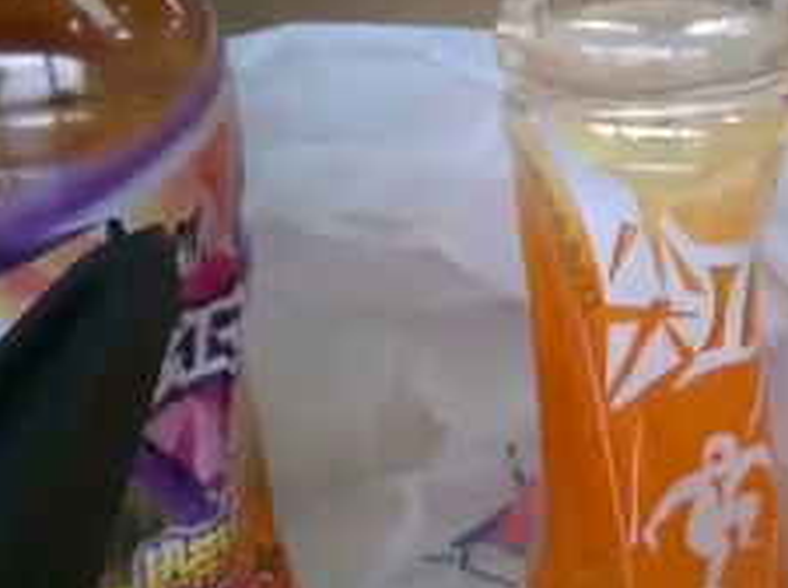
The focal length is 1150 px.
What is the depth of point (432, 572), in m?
0.346
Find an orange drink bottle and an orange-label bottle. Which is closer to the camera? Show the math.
Orange drink bottle: at (649, 19), depth ≈ 22.1 cm
Orange-label bottle: at (660, 565), depth ≈ 26.7 cm
Depths: 22.1 < 26.7
Closer to the camera: orange drink bottle
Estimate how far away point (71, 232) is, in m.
0.202
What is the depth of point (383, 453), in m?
0.389
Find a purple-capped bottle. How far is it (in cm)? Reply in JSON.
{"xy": [50, 75], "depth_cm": 20.1}
